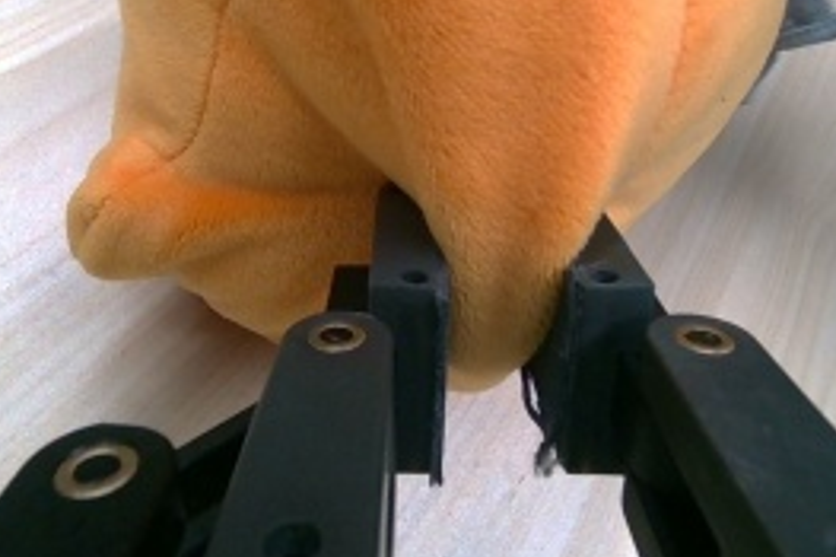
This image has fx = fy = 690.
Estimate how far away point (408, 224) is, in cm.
8.9
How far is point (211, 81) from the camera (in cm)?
8.8
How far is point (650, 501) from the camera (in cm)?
7.3
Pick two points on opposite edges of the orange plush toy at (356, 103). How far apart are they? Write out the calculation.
True size ≈ 8.8 cm
Edge pixels: (116, 103), (735, 103)
Size in pixels = 735 - 116 = 619 px
